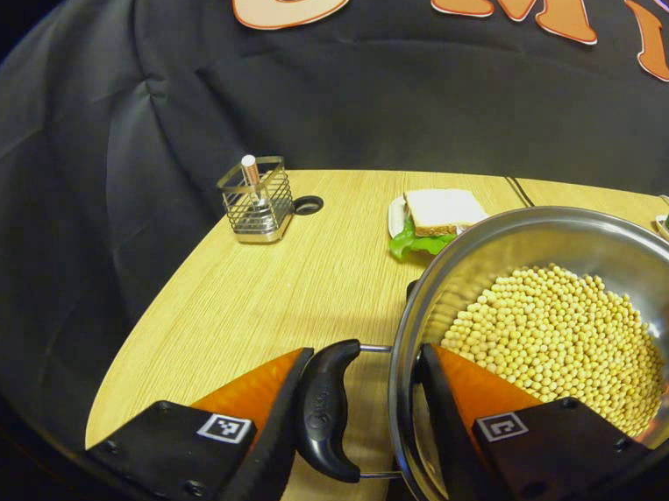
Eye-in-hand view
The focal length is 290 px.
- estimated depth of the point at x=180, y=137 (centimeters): 61.7
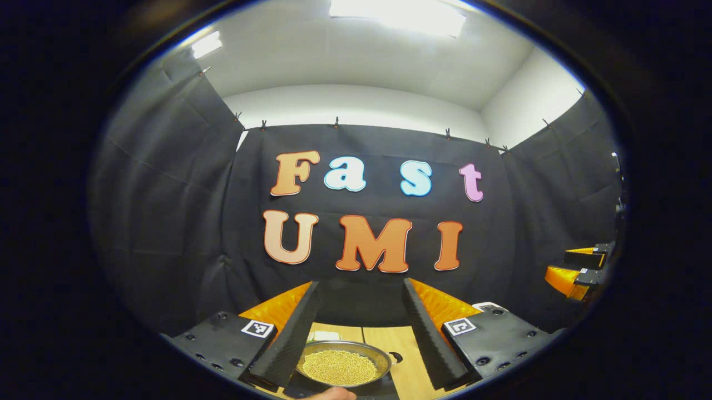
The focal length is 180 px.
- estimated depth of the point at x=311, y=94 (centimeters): 198.3
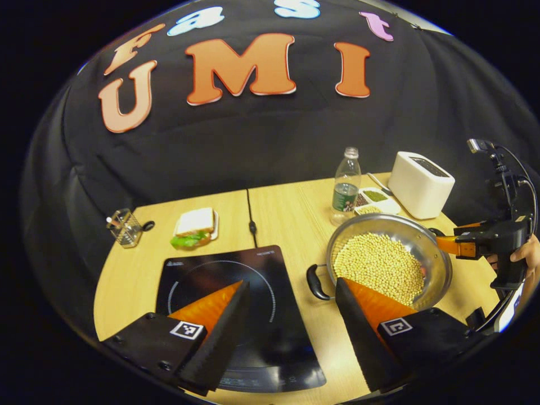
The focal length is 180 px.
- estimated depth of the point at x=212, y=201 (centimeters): 60.1
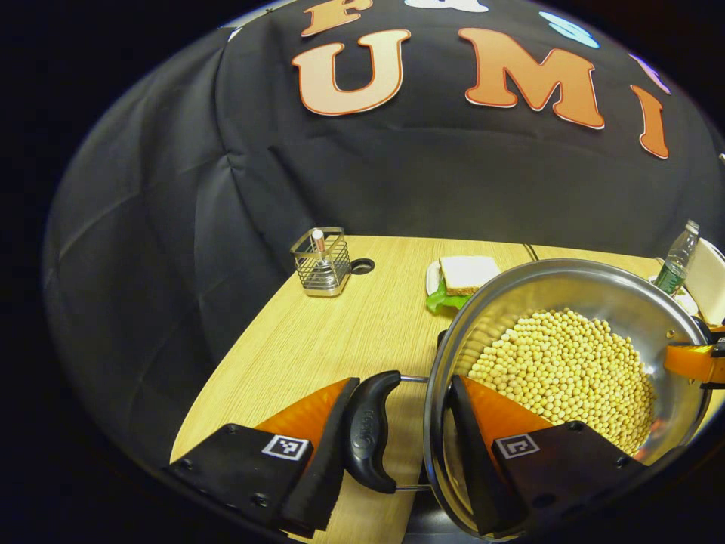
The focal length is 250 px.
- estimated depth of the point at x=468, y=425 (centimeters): 7.5
